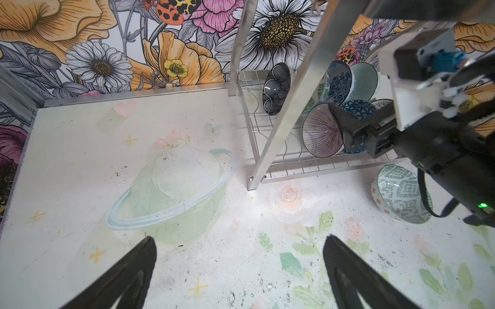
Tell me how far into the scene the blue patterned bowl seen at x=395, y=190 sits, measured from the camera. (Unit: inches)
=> 16.3 inches
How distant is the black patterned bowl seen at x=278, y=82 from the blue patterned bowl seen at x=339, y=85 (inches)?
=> 6.8 inches
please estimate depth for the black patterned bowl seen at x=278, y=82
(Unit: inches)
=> 17.9 inches
